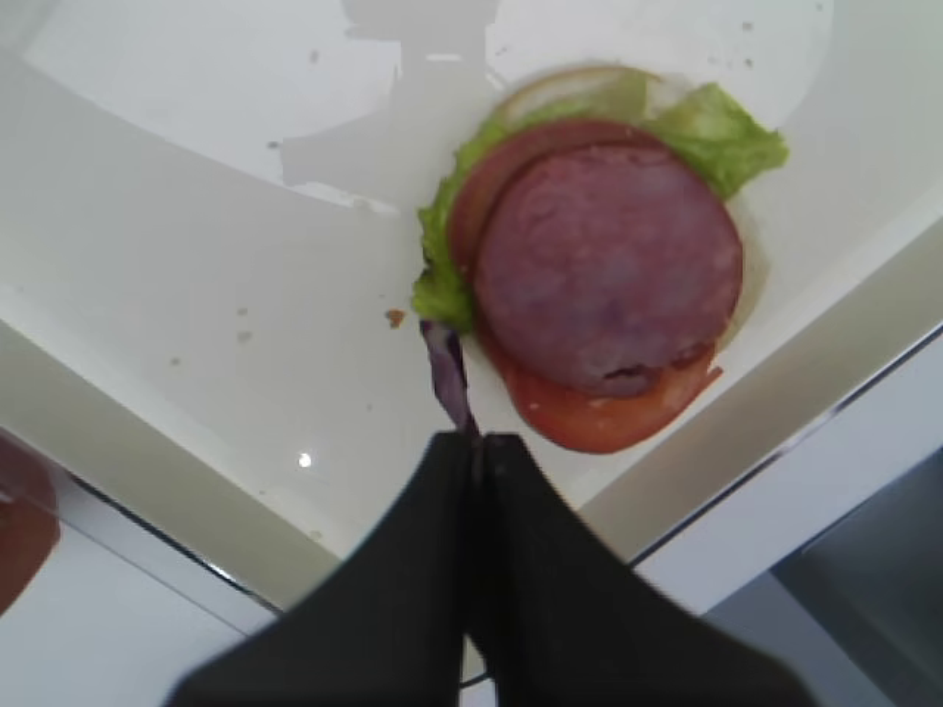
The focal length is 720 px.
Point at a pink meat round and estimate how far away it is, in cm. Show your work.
Location: (610, 268)
Opposite edges: (509, 352), (703, 183)
Apparent span = sqrt((703 - 509)^2 + (352 - 183)^2) = 257 px
Actual span ≈ 6.0 cm
Distance from the camera = focal length * actual span / apparent span = 720 * 6.0 / 257 = 16.8 cm
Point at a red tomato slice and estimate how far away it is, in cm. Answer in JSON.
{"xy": [578, 420], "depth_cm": 19.4}
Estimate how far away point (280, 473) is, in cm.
22.7
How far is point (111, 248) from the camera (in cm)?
19.5
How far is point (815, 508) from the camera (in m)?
0.245
